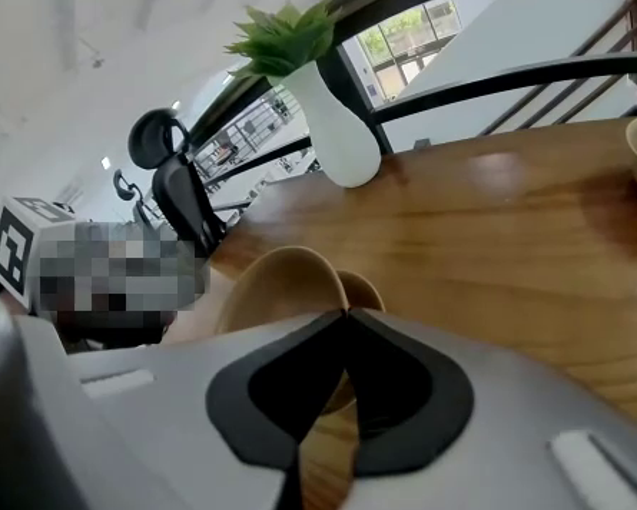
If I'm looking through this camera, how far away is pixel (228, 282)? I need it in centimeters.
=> ~41.6 cm
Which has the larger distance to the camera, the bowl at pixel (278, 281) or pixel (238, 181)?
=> Pixel (238, 181)
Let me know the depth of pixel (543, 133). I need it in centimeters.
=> ~16.9 cm
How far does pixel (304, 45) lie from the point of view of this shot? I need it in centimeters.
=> ~18.8 cm
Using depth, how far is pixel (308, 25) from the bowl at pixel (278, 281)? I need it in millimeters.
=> ~290 mm
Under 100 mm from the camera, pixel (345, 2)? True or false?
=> False
